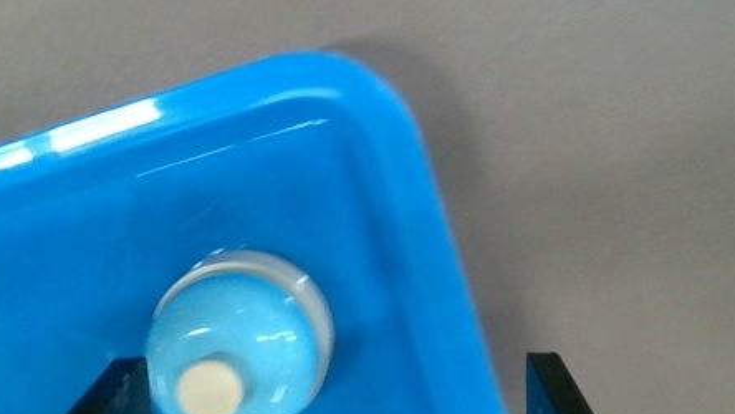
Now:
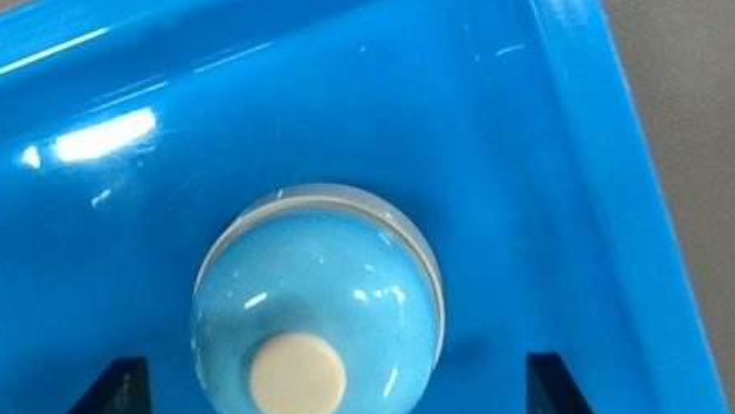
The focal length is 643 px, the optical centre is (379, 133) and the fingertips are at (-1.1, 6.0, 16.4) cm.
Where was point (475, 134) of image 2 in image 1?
[353, 219]
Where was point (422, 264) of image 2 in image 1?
[310, 307]
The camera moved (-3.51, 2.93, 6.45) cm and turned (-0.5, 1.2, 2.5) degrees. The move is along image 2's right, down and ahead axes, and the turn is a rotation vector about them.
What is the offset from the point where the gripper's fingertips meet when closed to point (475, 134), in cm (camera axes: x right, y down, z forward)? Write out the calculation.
In image 1: (353, 219)
Lens distortion: small
With the camera's turn undone = (353, 219) rotated by (0.5, -1.2, -2.5) degrees = (343, 215)
Shift in x = 343 − 475 = -132 px
Pixels from centre = 343 − 379 = -36 px
Depth = (focal length × move right − pixels from centre × move ahead) ÷ shift = (643 × (-3.51) − (-36) × 6.45) ÷ (-132) = (-2256.93 − (-232.2)) ÷ (-132) = -2024.73 ÷ (-132) = 15.3 cm
Right of the camera = (x − centre x) × depth ÷ focal length = (475 − 379) × 15.3 ÷ 643 = 2.3 cm
Down from the camera = (y − centre y) × depth ÷ focal length = (134 − 133) × 15.3 ÷ 643 = 0.0 cm
Offset = (right, down, depth) − fingertips = (2.3, 0.0, 15.3) − (-1.1, 6.0, 16.4) = (3.4, -6.0, -1.1) cm
Between the fingers? no
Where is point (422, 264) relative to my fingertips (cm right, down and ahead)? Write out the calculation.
In image 1: (310, 307)
Lens distortion: small
With the camera's turn undone = (310, 307) rotated by (0.5, -1.2, -2.5) degrees = (304, 305)
Shift in x = 304 − 422 = -118 px
Pixels from centre = 304 − 379 = -75 px
Depth = (focal length × move right − pixels from centre × move ahead) ÷ shift = (643 × (-3.51) − (-75) × 6.45) ÷ (-118) = (-2256.93 − (-483.75)) ÷ (-118) = -1773.18 ÷ (-118) = 15.0 cm
Right of the camera = (x − centre x) × depth ÷ focal length = (422 − 379) × 15.0 ÷ 643 = 1.0 cm
Down from the camera = (y − centre y) × depth ÷ focal length = (264 − 133) × 15.0 ÷ 643 = 3.1 cm
Offset = (right, down, depth) − fingertips = (1.0, 3.1, 15.0) − (-1.1, 6.0, 16.4) = (2.1, -2.9, -1.4) cm
Between the fingers? no
